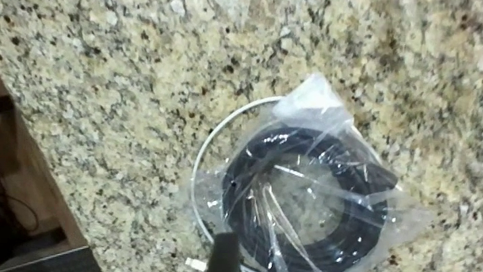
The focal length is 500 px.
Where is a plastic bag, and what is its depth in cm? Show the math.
Location: (304, 192)
Endpoints: (249, 131), (366, 270)
Size in the image = sqrt((366 - 249)^2 + (270 - 131)^2) = 182 px
Actual size ≈ 15.3 cm
Depth = focal length * actual size / size in the image = 500 * 15.3 / 182 = 42.0 cm
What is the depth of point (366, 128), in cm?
38.6
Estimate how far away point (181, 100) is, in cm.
40.3
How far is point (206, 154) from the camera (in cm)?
41.6
